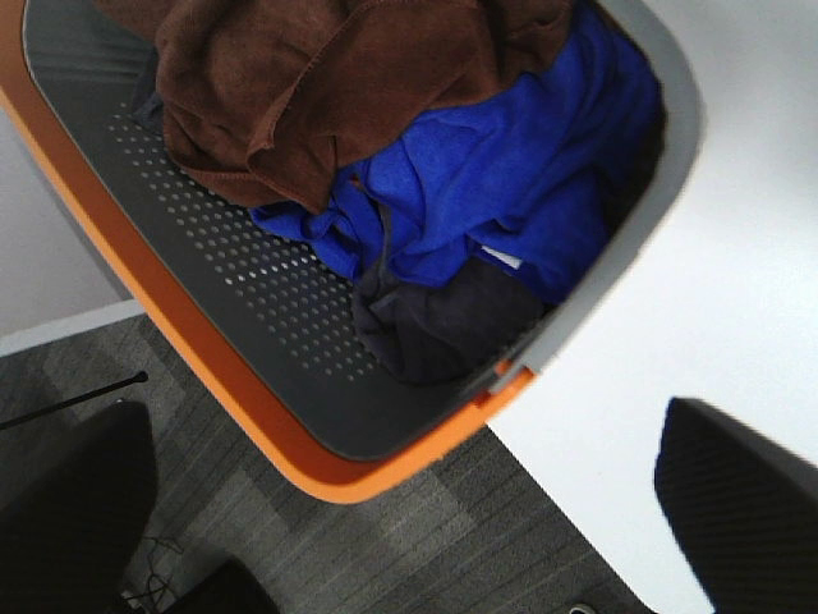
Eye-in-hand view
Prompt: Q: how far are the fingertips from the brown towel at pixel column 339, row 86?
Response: 0.293 m, roughly.

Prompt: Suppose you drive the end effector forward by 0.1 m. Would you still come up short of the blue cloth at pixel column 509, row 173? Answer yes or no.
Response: yes

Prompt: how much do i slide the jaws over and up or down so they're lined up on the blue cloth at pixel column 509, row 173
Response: About 0.059 m to the right and 0.005 m up.

